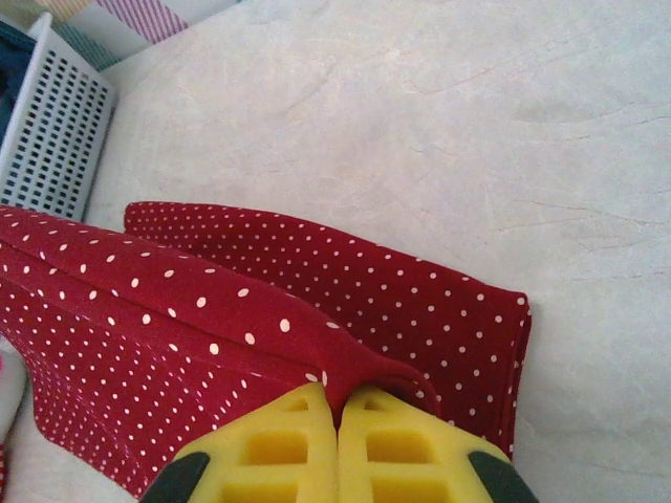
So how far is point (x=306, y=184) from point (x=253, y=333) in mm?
208 mm
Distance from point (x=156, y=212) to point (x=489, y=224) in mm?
290 mm
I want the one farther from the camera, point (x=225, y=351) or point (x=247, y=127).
point (x=247, y=127)
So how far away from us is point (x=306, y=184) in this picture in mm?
301 mm
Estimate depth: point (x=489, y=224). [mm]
213 mm
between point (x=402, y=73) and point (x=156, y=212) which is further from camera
point (x=156, y=212)
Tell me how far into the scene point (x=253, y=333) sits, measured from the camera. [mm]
105 mm
